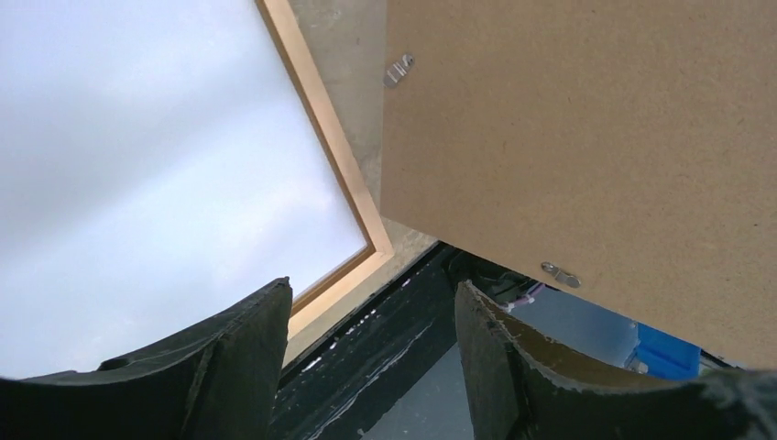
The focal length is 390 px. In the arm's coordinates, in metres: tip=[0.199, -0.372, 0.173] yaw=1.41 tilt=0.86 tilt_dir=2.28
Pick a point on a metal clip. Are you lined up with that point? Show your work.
Metal clip: at (562, 277)
Where the gripper would land if lowered straight down: (243, 217)
Gap right in the image ≈ 0.129 m
Gap up in the image ≈ -0.024 m
Image right, in the arm's axes = (cos(yaw), sin(yaw)) = (cos(1.41), sin(1.41)) = (0.160, 0.987)
Image up, in the arm's axes = (-sin(yaw), cos(yaw)) = (-0.987, 0.160)
Move = gap right × image right + gap up × image up = 0.129 × (0.160, 0.987) + (-0.024) × (-0.987, 0.160) = (0.044, 0.123) m
Target = tip + move = (0.199, -0.372) + (0.044, 0.123) = (0.243, -0.249) m
Length of the move = √(0.044² + 0.123²) = 0.131 m
Lined up (within 0.02 m)? 0.131 ≥ 0.02, so no
